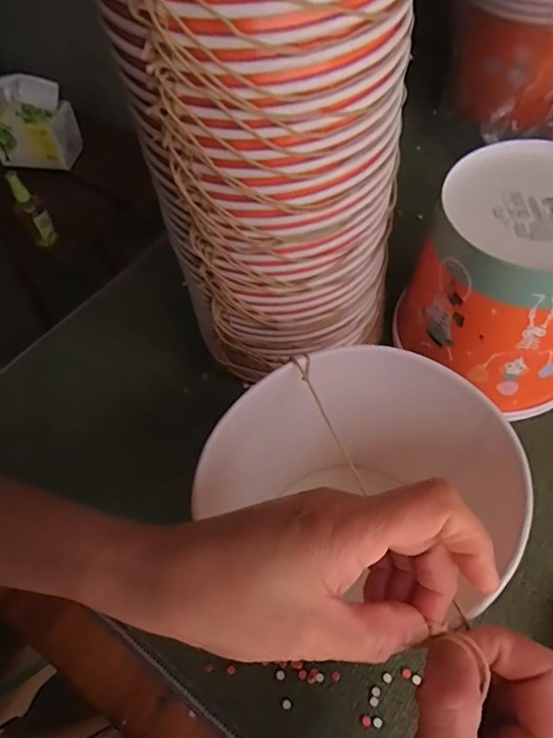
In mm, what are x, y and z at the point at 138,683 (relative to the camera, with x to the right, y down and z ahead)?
(-94, 215, 329)

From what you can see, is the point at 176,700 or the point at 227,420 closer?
the point at 227,420

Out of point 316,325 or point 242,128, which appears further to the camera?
point 316,325

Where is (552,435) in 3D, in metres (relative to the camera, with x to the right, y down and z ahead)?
(0.221, 0.054, 0.402)

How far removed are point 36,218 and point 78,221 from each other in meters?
0.206

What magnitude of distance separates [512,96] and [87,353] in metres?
0.501

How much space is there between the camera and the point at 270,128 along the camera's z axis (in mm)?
272

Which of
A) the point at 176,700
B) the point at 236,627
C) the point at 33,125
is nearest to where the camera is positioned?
the point at 236,627

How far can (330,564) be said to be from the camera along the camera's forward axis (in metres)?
0.175

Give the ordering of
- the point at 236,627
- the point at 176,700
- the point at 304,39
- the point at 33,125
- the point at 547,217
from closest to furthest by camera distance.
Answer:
the point at 236,627, the point at 304,39, the point at 176,700, the point at 547,217, the point at 33,125

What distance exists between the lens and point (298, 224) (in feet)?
1.053

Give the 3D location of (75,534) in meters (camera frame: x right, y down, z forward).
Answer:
(-0.083, 0.069, 0.208)

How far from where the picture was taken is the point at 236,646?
175 mm

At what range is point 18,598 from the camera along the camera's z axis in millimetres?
376

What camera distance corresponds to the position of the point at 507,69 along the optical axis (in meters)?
0.547

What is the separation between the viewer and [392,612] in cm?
19.0

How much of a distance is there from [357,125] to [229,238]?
0.095 m

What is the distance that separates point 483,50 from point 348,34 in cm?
37.7

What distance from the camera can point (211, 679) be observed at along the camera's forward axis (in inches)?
12.73

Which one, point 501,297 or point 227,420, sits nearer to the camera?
point 227,420

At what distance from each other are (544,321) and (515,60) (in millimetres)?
343

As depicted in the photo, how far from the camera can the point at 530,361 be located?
365 mm

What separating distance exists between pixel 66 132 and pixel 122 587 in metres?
1.012
